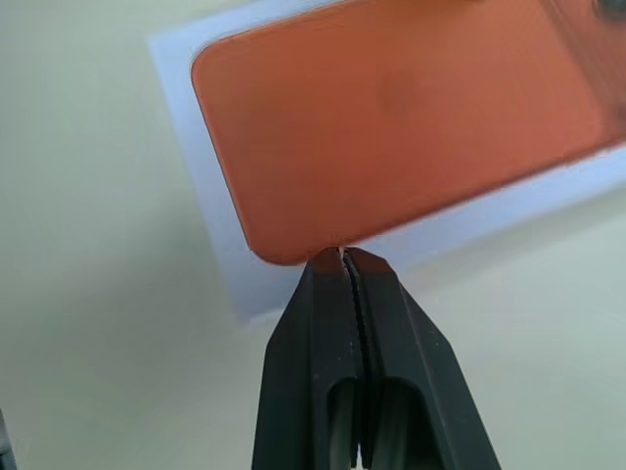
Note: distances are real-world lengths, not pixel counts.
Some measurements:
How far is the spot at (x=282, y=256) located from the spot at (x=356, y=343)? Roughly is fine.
It comes to 5 centimeters.
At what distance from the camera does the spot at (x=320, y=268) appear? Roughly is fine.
About 8 centimeters from the camera.
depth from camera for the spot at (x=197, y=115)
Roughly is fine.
Close to 12 centimeters.
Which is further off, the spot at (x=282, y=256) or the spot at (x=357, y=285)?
The spot at (x=282, y=256), it's more distant.
